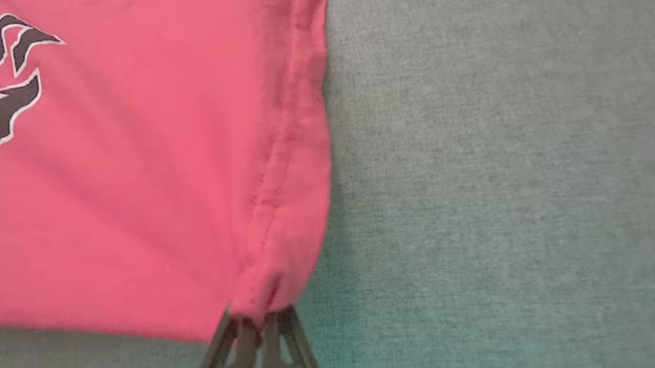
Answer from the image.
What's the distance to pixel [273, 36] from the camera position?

I'd say 19.1 cm.

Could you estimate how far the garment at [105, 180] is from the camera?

15.8 cm.

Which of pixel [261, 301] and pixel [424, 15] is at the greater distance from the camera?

Farther: pixel [424, 15]

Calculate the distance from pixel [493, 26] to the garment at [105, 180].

16.9 cm or so.

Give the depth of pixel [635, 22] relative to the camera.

Estimated at 20.7 cm.

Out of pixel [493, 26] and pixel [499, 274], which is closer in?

It looks like pixel [499, 274] is nearer.

